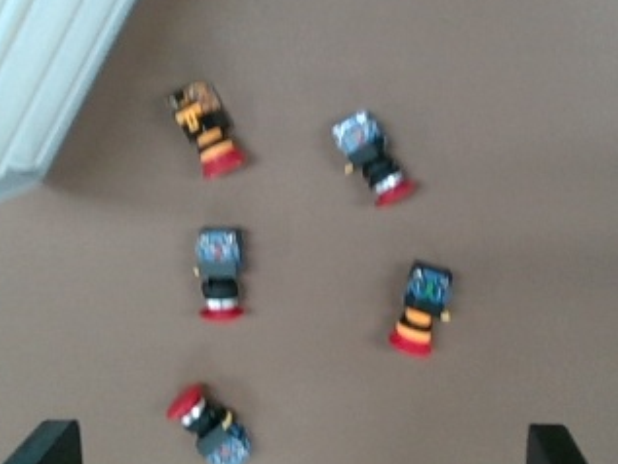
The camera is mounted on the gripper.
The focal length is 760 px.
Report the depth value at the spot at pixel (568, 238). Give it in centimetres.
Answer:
The depth is 64.1 centimetres.
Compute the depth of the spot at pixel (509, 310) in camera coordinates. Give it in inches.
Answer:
25.9 inches or so.
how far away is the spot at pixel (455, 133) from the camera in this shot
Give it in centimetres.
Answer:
Approximately 62.9 centimetres.
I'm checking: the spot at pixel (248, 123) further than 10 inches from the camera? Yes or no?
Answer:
yes
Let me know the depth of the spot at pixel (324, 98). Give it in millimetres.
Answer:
It's 633 millimetres away.
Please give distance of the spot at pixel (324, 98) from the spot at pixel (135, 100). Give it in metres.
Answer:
Looks like 0.161 metres.
